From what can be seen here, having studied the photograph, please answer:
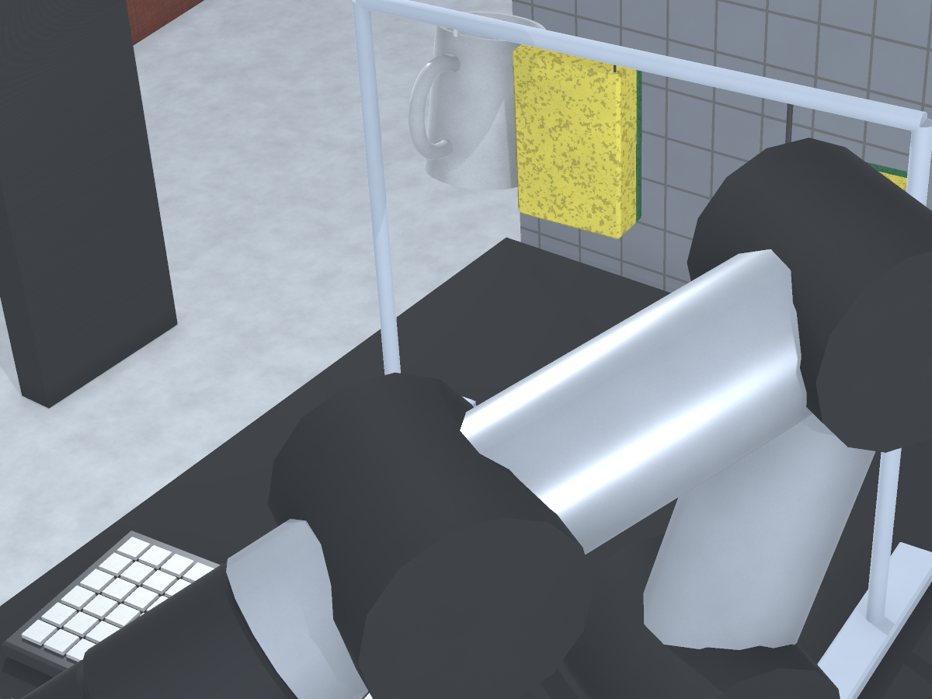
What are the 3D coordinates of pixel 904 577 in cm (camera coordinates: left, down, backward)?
(-28.5, 14.8, -121.5)

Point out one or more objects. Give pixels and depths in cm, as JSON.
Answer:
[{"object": "mug", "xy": [468, 109], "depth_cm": 114.8}]

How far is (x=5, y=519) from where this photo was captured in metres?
2.751

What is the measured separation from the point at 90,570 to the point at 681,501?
21.49 inches

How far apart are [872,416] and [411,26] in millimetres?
3469

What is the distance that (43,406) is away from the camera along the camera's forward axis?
298.7 centimetres

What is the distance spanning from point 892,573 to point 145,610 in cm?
48.8

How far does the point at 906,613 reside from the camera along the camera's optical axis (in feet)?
3.904

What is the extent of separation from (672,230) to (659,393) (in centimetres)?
83.3

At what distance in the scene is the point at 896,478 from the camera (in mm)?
1117

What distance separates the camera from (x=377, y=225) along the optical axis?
124.6 centimetres

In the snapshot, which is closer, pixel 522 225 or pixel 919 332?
pixel 919 332

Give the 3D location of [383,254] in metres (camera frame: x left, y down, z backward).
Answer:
(0.056, -0.064, -1.259)

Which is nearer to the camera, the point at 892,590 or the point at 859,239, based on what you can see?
the point at 859,239

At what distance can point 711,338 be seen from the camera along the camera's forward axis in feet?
2.452

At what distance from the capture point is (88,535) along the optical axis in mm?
2710

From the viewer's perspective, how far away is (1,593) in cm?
261.2

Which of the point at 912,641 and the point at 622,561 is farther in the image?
the point at 912,641
